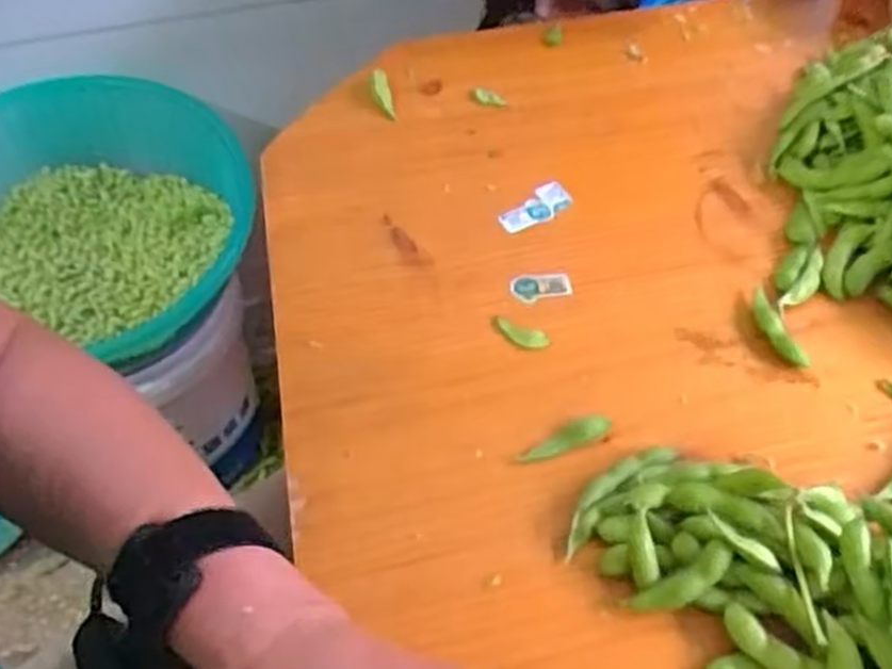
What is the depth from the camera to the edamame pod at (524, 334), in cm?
46.4
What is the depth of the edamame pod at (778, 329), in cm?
45.5
